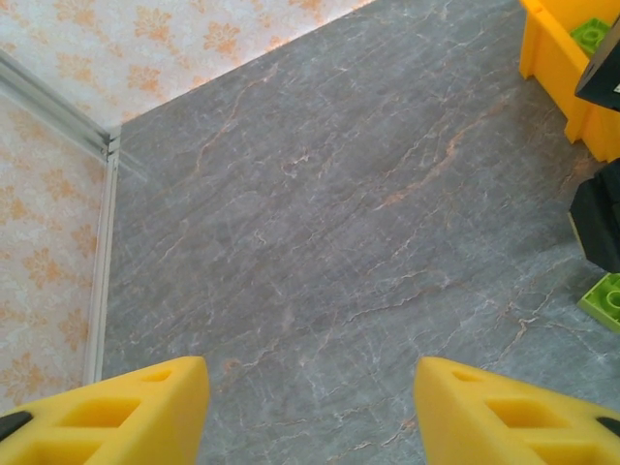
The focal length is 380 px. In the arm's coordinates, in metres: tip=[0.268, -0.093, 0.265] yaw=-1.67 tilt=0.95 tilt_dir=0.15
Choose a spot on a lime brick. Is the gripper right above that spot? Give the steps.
Lime brick: at (609, 300)
Spot straight below the gripper: (416, 405)
Gap right in the picture ≈ 0.148 m
Gap up in the picture ≈ 0.067 m
Picture right, in the arm's axes = (cos(yaw), sin(yaw)) = (cos(-1.67), sin(-1.67)) = (-0.099, -0.995)
Picture up, in the arm's axes = (-sin(yaw), cos(yaw)) = (0.995, -0.099)
Move = gap right × picture right + gap up × picture up = 0.148 × (-0.099, -0.995) + 0.067 × (0.995, -0.099) = (0.052, -0.154) m
Target = tip + move = (0.268, -0.093) + (0.052, -0.154) = (0.320, -0.247) m
Distance to move = √(0.052² + (-0.154)²) = 0.163 m
Lined up (within 0.02 m)? 0.163 ≥ 0.02, so no
